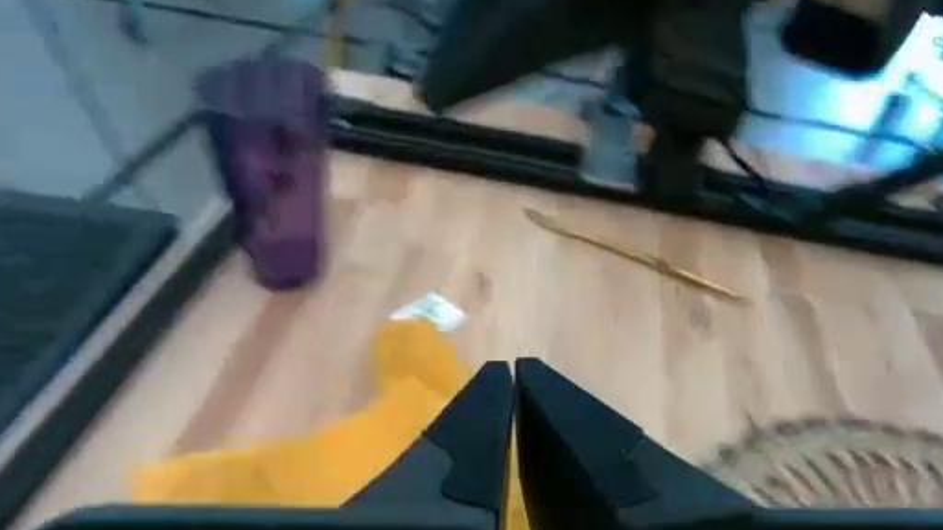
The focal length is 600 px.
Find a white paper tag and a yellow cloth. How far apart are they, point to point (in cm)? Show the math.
White paper tag: at (430, 308), depth ≈ 46.7 cm
Yellow cloth: at (306, 472), depth ≈ 35.3 cm
Gap across the image ≈ 11.5 cm
Depth gap = 46.7 - 35.3 = 11.4 cm
Straight-line distance = √(gap across the image² + depth gap²) = √(11.5² + 11.4²) = 16.2 cm
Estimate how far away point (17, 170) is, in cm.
176.6
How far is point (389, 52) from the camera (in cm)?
251.5
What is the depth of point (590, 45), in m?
0.178
